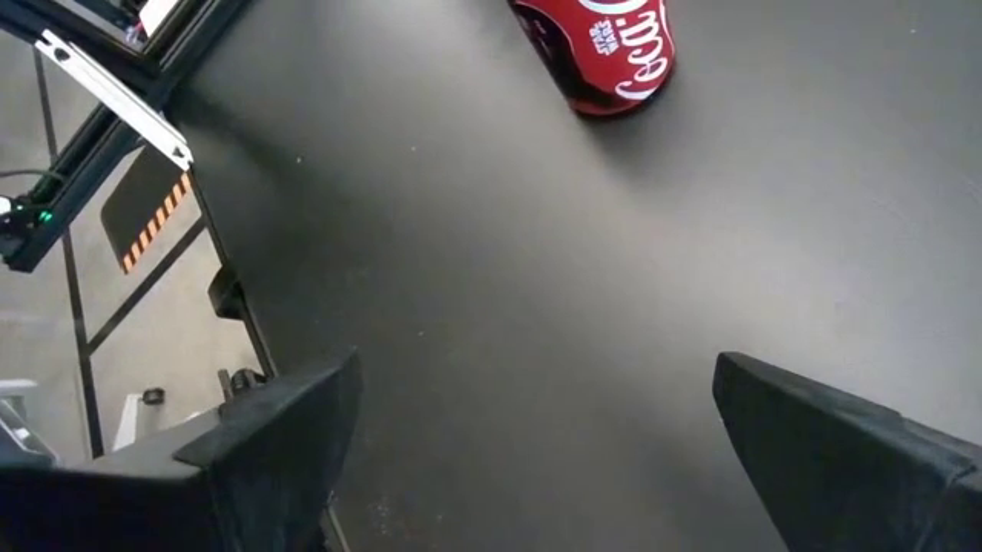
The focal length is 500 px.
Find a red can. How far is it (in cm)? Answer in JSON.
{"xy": [602, 39], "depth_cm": 22.3}
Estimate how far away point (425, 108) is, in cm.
34.7
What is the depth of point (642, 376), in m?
0.24
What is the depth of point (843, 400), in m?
0.08
